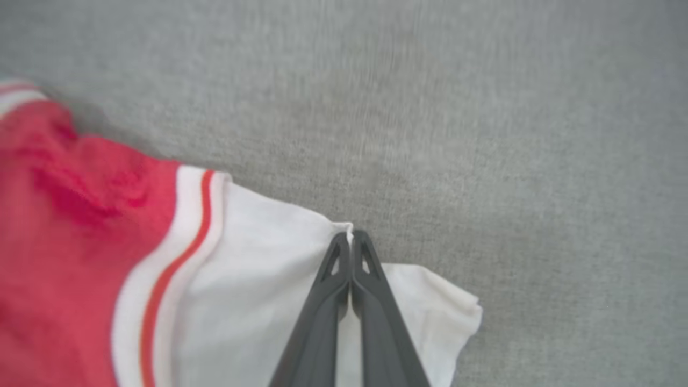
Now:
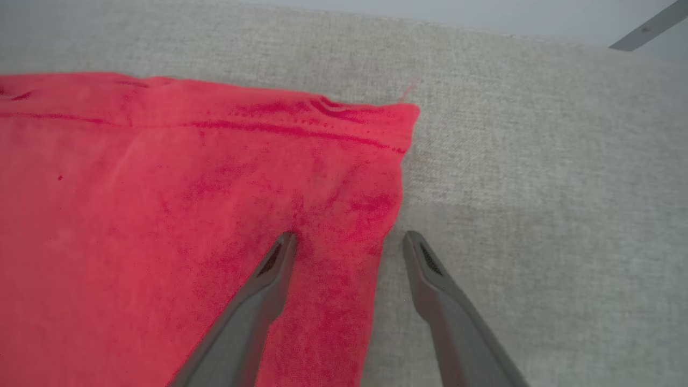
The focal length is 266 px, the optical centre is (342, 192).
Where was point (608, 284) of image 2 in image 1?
[483, 24]
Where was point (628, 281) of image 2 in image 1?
[504, 25]
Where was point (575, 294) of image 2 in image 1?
[446, 25]
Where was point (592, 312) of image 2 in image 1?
[464, 44]
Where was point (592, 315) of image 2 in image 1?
[464, 46]
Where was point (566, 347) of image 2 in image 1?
[434, 68]
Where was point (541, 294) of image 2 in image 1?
[411, 20]
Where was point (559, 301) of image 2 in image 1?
[429, 29]
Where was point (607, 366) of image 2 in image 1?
[478, 94]
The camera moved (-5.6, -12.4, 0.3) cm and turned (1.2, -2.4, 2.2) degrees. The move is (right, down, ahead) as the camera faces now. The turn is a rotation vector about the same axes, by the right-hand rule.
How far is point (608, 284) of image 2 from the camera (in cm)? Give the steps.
Match in image 1: (483, 24)
Lens distortion: too large to triangulate
Depth by eye ≈ 11.9 cm
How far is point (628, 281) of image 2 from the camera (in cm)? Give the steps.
Match in image 1: (504, 25)
Lens distortion: too large to triangulate
Depth by eye ≈ 12.0 cm
